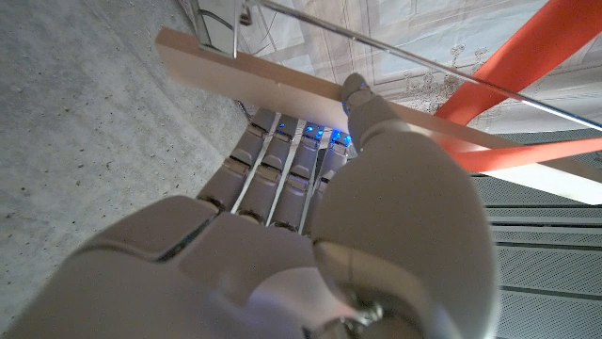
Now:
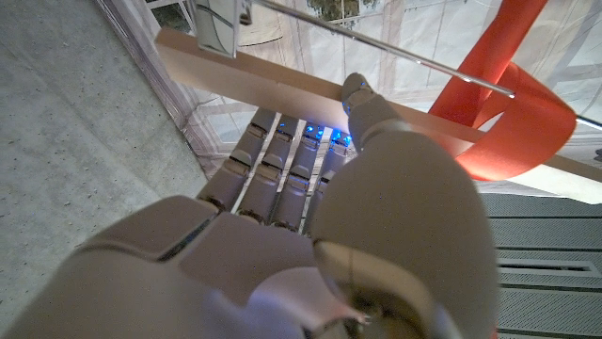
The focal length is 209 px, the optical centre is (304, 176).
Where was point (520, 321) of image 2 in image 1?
out of view
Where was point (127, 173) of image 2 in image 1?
[193, 131]
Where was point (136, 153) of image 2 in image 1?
[199, 112]
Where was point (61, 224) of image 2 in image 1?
[150, 173]
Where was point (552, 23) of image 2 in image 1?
out of view
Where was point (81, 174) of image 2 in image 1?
[159, 130]
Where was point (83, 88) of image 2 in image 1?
[150, 48]
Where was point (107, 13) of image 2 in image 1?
out of view
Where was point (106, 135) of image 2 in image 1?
[174, 93]
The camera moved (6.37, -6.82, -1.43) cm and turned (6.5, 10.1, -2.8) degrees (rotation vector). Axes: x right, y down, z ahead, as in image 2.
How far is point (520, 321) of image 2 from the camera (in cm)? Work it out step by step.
Match in image 1: out of view, so can't triangulate
Depth by eye ~ 105.7 cm
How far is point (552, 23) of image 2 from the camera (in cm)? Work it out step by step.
Match in image 1: out of view, so can't triangulate
Depth by eye ~ 39.7 cm
